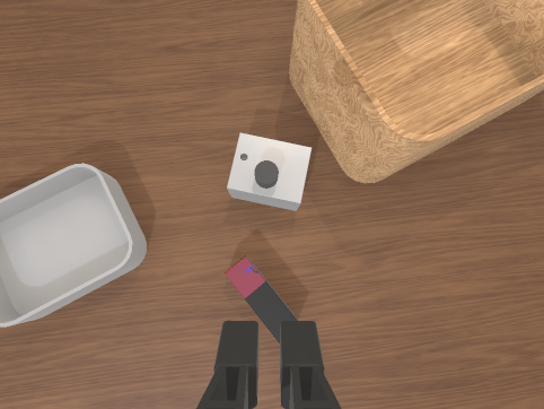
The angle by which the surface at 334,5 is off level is 90 degrees.
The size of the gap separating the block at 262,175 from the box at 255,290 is 5.9 centimeters.
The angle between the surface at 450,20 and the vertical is 90 degrees.
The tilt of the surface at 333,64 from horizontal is 90 degrees.
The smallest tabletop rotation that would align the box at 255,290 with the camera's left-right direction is 51 degrees.
